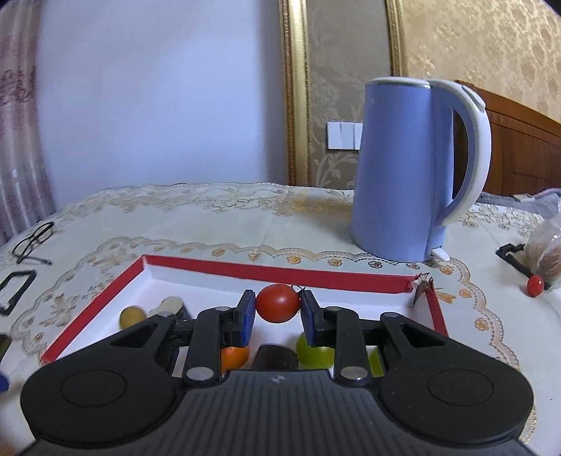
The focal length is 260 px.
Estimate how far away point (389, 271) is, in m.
0.301
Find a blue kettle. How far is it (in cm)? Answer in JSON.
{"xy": [404, 206], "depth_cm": 29.1}
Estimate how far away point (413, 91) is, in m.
0.236
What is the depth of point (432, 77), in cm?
70.7
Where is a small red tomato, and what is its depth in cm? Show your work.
Position in the image: (277, 303)
Endpoints: (277, 283), (277, 322)
Apparent size = 322 − 283 = 39 px
True size ≈ 2.1 cm
Distance from the camera = focal length × true size ÷ apparent size = 260 × 2.1 ÷ 39 = 14.0 cm
